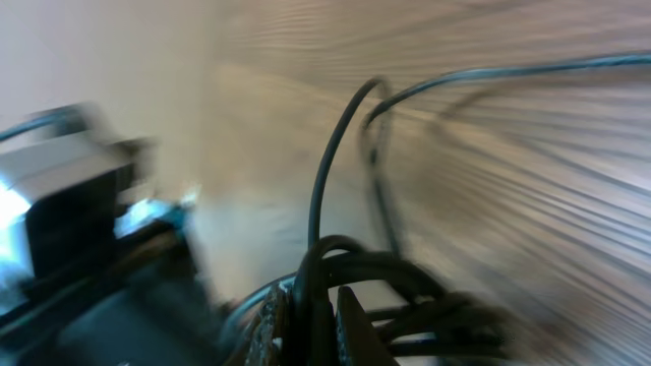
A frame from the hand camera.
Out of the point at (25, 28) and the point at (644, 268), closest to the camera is the point at (644, 268).
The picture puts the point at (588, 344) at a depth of 14.6 centimeters.
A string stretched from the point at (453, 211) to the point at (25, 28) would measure 80.9 centimeters.
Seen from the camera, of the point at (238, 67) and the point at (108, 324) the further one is the point at (238, 67).
